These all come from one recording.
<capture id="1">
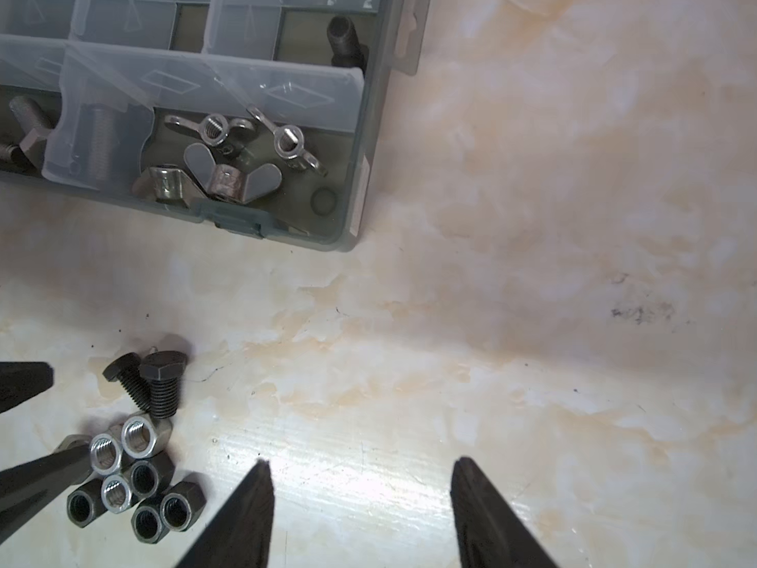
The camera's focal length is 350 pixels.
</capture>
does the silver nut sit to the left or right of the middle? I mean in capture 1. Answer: left
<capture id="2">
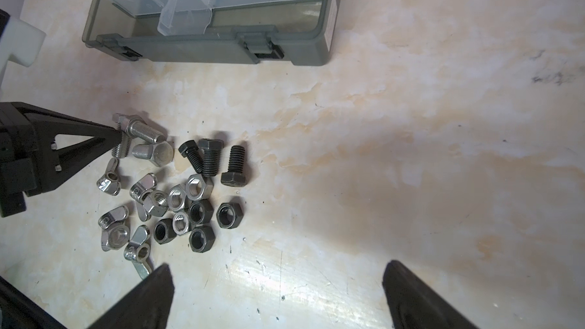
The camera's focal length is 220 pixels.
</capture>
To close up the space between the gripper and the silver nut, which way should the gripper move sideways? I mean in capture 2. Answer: left
